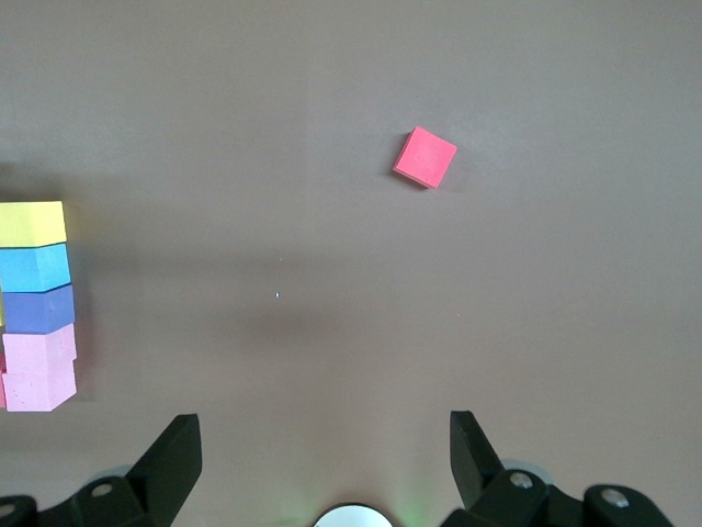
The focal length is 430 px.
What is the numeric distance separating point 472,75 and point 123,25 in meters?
0.487

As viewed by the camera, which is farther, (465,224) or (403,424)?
(403,424)

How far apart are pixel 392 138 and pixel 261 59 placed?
0.212 meters

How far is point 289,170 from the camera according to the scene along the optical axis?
61.3 centimetres

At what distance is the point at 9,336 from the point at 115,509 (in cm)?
66.1

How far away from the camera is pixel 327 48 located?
58.3 cm

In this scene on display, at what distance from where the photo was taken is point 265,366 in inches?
26.23

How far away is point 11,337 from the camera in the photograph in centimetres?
59.4

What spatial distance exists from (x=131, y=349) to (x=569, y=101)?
75.2 cm

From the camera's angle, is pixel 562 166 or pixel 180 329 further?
pixel 180 329

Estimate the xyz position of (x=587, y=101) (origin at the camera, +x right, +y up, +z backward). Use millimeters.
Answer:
(329, 230, -592)

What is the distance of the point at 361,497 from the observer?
70.6cm

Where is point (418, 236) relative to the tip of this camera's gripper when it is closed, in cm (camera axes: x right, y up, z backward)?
(10.7, 10.2, -46.5)

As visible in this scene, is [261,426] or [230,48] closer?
[230,48]

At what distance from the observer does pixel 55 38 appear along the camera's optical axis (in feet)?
1.913

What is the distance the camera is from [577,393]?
0.670m

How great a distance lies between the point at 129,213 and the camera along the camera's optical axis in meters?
0.627

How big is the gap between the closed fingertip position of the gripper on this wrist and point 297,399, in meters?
0.540

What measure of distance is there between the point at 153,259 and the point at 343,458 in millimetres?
437

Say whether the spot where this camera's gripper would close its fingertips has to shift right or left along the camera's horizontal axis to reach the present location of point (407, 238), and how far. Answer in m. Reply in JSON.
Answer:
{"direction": "right", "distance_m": 0.090}

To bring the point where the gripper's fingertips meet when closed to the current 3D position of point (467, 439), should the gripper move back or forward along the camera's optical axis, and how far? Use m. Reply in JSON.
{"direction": "back", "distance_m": 0.036}

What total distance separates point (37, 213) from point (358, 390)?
527 mm

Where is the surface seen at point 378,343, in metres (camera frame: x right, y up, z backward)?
(0.039, -0.121, -0.658)

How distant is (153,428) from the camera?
68.8cm

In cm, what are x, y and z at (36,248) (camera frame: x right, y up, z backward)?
(-43.7, 2.3, -58.0)
